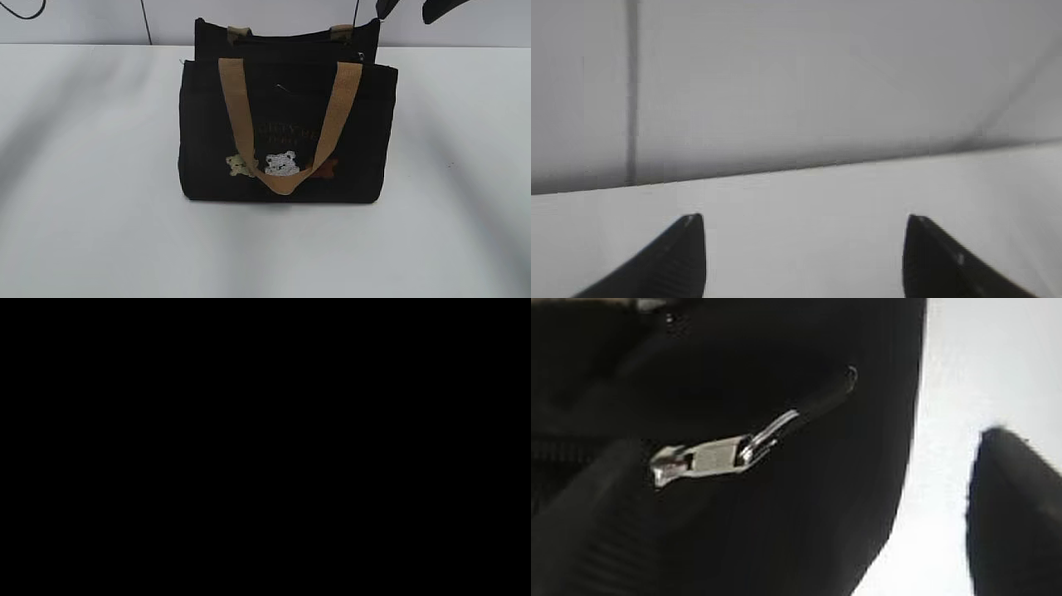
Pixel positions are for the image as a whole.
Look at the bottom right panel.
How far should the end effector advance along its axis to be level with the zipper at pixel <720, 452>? 56 millimeters
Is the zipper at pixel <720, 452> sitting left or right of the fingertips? left
